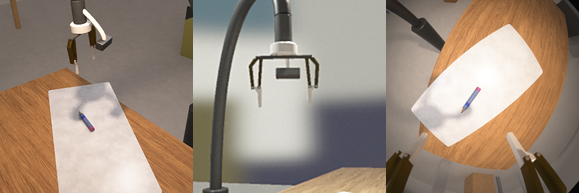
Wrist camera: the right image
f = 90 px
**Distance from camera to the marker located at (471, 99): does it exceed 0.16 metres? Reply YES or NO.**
YES

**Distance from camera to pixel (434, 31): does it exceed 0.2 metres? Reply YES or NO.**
YES

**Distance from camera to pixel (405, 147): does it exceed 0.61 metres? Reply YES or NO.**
YES

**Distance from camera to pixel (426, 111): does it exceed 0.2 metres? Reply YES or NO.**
YES

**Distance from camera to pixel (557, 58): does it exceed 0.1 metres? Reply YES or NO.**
YES

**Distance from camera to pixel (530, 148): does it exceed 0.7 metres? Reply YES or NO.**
YES

